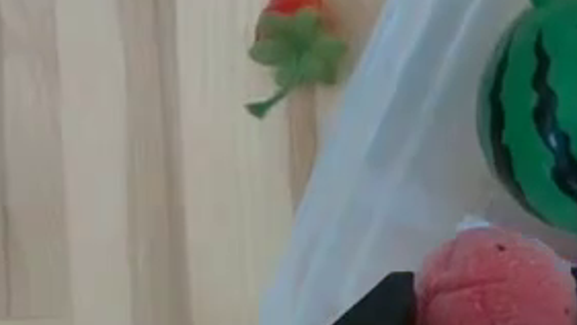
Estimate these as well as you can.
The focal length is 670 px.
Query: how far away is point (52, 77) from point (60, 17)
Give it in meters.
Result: 0.021 meters
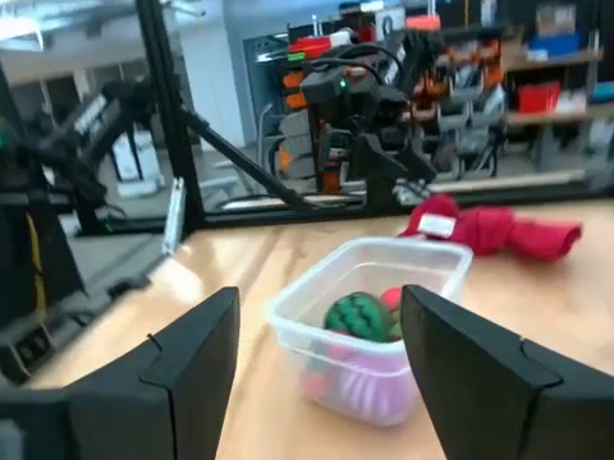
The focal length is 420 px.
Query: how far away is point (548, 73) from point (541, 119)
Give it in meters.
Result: 2.716 meters
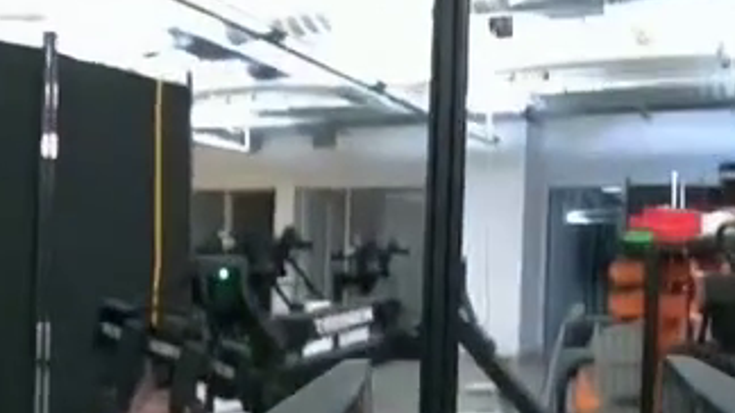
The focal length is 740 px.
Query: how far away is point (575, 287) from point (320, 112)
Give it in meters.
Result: 2.018 meters
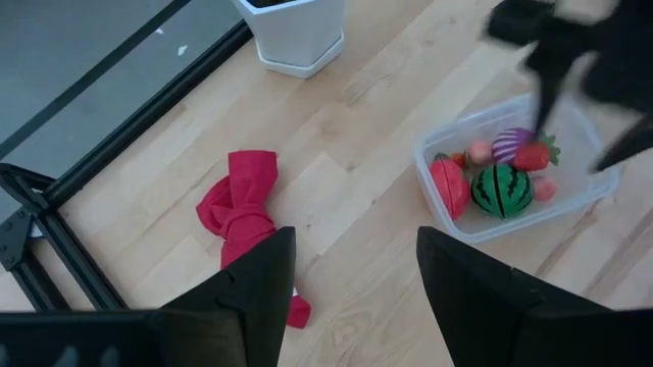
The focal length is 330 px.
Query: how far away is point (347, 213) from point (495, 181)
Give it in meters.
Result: 0.169 meters
